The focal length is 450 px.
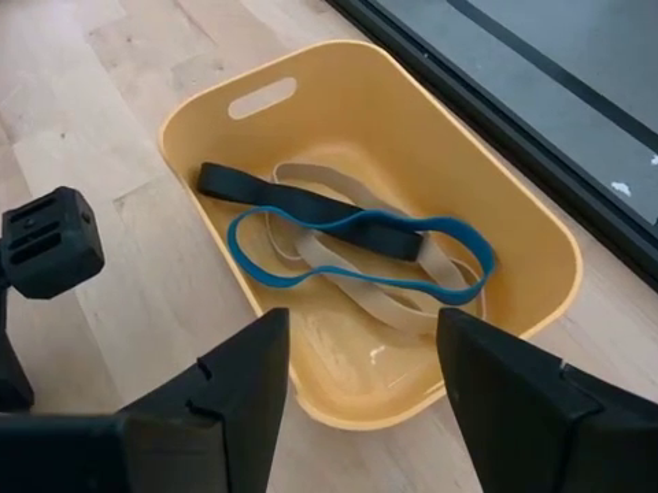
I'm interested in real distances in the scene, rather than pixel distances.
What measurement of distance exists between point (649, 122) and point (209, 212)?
167.5 centimetres

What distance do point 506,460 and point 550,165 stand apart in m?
0.267

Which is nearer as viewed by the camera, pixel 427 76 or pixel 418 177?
pixel 418 177

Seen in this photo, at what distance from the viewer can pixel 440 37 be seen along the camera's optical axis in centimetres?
168.8

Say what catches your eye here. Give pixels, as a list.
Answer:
- blue band (358, 267)
- black band (305, 210)
- tan band (331, 260)

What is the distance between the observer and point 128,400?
245 mm

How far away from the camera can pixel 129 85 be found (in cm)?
36.8

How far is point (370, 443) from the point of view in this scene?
233mm

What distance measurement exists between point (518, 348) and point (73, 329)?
0.875ft

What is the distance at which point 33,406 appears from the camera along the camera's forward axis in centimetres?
24.4

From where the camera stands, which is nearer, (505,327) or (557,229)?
(557,229)

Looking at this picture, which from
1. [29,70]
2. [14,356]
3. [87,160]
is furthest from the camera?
[29,70]

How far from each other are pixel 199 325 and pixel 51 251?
0.107 metres

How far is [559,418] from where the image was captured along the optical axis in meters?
0.061

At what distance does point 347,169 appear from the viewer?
0.315m

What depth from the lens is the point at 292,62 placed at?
267 millimetres

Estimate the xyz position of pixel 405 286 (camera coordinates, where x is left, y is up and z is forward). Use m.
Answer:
(-0.042, -0.022, 0.245)

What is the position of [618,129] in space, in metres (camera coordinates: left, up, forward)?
(-0.939, 0.380, 1.452)
